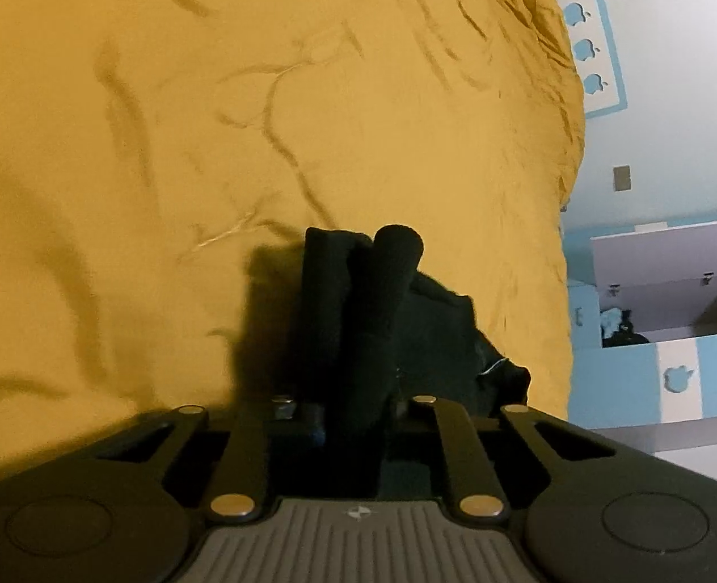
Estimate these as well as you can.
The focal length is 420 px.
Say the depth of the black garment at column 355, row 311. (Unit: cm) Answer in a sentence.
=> The camera is 13.6 centimetres from the black garment at column 355, row 311.
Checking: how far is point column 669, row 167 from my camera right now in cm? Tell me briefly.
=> Around 169.1 centimetres.
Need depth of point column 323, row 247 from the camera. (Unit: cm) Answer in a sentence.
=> I'd say 14.0 centimetres.
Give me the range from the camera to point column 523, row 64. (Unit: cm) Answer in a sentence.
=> That's 113.2 centimetres.
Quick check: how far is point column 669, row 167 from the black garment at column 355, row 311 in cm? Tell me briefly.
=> Around 233.1 centimetres.
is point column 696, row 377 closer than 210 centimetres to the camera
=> yep
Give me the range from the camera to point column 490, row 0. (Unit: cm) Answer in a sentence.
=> That's 92.9 centimetres.
